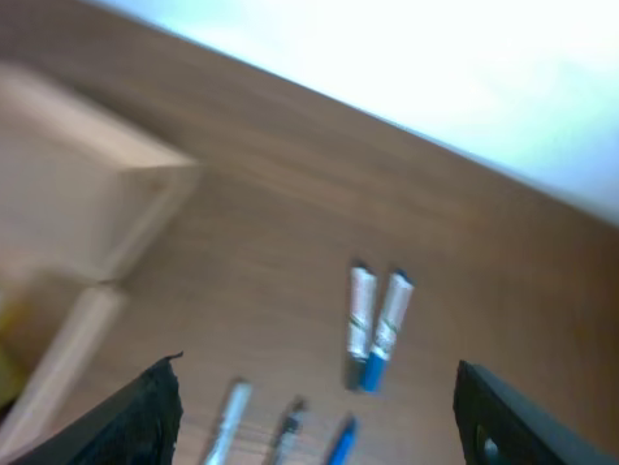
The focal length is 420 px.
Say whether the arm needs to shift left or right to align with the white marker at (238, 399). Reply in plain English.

The white marker at (238, 399) is positioned to the gripper's left.

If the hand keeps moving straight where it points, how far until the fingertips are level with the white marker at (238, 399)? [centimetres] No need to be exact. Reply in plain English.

The remaining forward travel before the fingers are even with the white marker at (238, 399) is 24 cm.

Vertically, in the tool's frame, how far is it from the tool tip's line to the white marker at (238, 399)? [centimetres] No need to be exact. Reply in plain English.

On the wrist cam picture, the white marker at (238, 399) is away from where the fingers aim, vertically, by 25 cm down.

